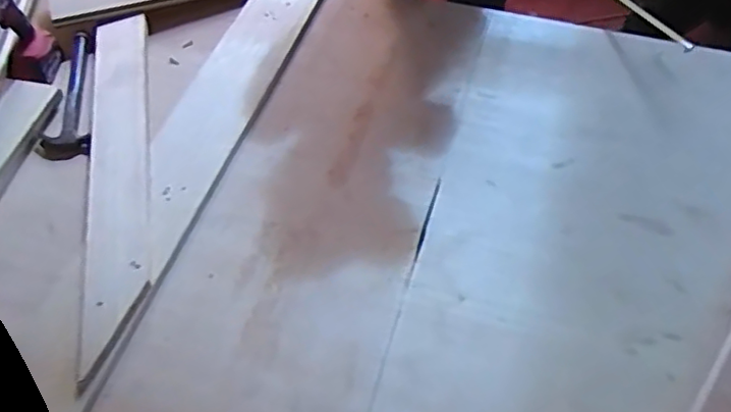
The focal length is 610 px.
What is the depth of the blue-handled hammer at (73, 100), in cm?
119.6
